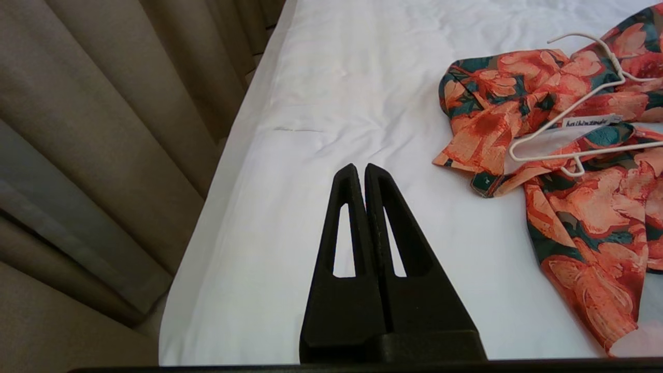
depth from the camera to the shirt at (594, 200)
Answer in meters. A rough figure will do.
approximately 0.31 meters

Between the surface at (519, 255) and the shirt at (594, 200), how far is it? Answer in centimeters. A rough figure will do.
approximately 8 centimeters

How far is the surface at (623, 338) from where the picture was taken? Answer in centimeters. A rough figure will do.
approximately 26 centimeters

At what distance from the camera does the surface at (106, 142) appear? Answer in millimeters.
approximately 732 millimeters

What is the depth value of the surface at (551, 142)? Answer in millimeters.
approximately 355 millimeters

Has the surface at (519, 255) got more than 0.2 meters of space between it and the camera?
yes

